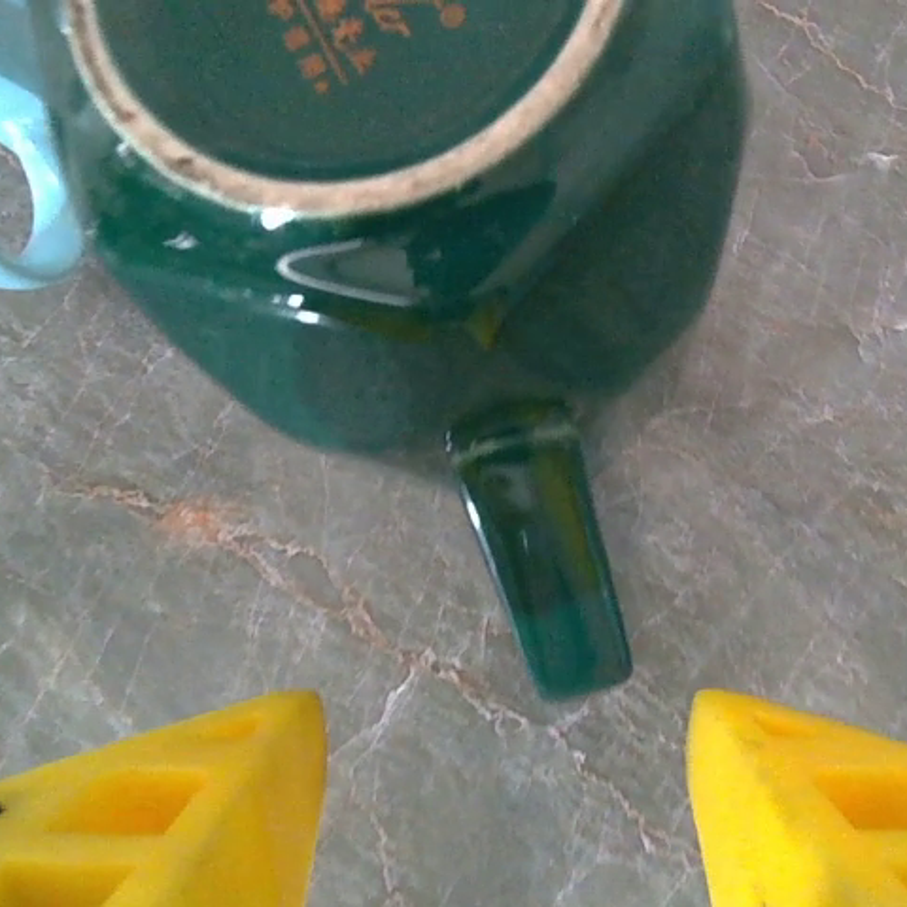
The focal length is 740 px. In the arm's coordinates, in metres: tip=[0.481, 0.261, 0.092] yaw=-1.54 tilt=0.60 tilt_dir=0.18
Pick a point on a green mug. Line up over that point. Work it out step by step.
Green mug: at (441, 284)
Where the gripper would land: (515, 705)
Error right in the picture: about -0.001 m
Error up in the picture: about 0.042 m
Picture right, in the arm's axes = (cos(yaw), sin(yaw)) = (cos(-1.54), sin(-1.54)) = (0.031, -1.000)
Picture up, in the arm's axes = (-sin(yaw), cos(yaw)) = (1.000, 0.031)
Move = error right * picture right + error up * picture up = -0.001 * (0.031, -1.000) + 0.042 * (1.000, 0.031) = (0.042, 0.002) m
New position = tip + move = (0.481, 0.261) + (0.042, 0.002) = (0.523, 0.263) m
Length of the move = sqrt(0.042^2 + 0.002^2) = 0.042 m
Lined up before the move (within 0.02 m)? 0.042 >= 0.02, so no
